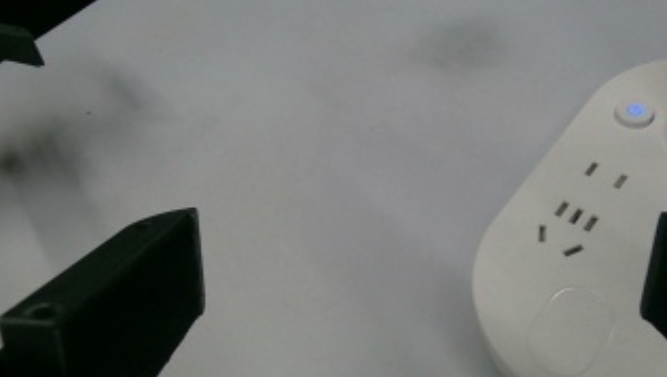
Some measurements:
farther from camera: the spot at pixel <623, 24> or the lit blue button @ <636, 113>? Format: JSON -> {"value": "spot at pixel <623, 24>"}
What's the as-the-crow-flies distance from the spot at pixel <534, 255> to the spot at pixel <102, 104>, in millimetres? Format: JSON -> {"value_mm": 374}
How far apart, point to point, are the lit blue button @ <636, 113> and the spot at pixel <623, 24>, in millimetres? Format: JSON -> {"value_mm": 105}
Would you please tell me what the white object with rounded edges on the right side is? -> It looks like a white power strip or socket unit.
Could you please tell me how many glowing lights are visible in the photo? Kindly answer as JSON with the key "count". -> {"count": 1}
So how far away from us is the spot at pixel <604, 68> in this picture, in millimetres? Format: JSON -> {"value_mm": 250}
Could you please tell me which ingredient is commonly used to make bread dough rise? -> Yeast
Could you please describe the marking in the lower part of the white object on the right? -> There is a faint rounded outline on its smooth surface.
